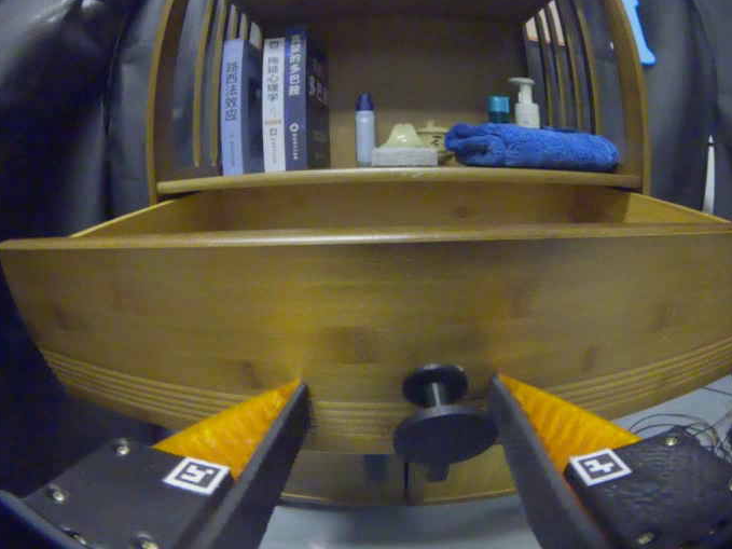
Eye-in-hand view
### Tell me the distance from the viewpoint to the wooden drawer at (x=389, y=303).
I'd estimate 135 mm.

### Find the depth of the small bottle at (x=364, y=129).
522 mm.

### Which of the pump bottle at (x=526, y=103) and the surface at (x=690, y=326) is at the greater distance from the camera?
The pump bottle at (x=526, y=103) is farther.

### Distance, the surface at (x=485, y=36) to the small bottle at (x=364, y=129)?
~369 mm

